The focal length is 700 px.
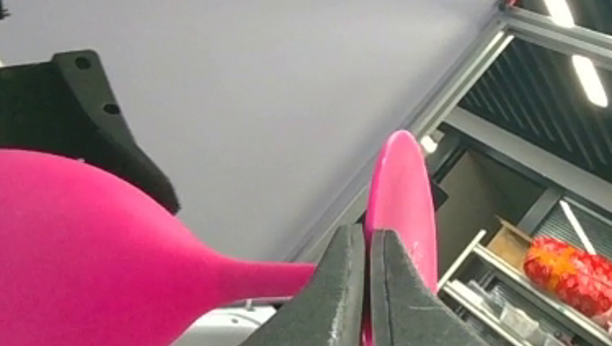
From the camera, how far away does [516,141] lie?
5.50m

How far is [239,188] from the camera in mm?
897

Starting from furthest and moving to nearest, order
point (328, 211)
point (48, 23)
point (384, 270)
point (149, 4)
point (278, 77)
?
point (328, 211), point (278, 77), point (149, 4), point (48, 23), point (384, 270)

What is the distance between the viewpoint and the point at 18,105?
0.34 m

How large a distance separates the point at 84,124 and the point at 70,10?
0.42 metres

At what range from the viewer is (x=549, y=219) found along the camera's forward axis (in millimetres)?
5169

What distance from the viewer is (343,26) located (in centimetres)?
88.7

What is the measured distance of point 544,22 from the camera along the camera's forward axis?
97.0cm

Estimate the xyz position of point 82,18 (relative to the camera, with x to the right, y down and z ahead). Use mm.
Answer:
(-219, -153, 717)

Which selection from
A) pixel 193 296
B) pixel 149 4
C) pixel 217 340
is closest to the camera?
pixel 193 296

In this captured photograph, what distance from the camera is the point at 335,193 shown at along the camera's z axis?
3.248ft

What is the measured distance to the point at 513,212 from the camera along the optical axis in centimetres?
530.9

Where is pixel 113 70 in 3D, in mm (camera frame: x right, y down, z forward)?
(-198, -107, 753)

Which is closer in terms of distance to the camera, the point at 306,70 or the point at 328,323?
the point at 328,323

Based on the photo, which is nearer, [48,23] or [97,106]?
[97,106]

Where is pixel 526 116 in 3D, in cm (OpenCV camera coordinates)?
(168.3, -42.8, 519.8)

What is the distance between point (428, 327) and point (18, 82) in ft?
1.00

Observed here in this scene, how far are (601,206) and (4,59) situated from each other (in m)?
4.88

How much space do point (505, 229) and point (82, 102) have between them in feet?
15.62

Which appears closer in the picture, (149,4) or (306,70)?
(149,4)

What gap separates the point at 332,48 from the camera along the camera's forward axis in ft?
2.93

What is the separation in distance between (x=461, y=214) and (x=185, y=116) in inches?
194.64

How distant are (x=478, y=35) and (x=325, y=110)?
0.28 metres
